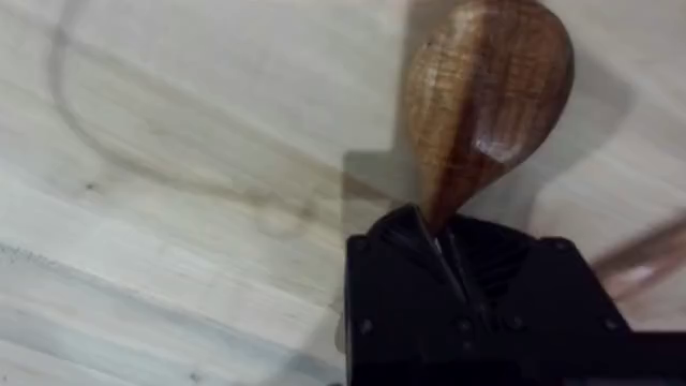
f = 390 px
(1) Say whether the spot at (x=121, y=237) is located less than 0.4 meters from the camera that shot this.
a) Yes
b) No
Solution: a)
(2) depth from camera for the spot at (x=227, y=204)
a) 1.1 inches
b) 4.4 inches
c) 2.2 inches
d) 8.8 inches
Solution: d)
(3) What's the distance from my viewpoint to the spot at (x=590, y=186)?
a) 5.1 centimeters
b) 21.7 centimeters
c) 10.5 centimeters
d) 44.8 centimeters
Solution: b)
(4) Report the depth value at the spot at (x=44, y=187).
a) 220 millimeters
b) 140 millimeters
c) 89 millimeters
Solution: a)
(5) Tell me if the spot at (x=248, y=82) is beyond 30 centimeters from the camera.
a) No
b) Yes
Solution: a)
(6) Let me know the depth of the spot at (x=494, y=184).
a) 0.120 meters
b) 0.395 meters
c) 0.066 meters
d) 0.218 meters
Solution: d)
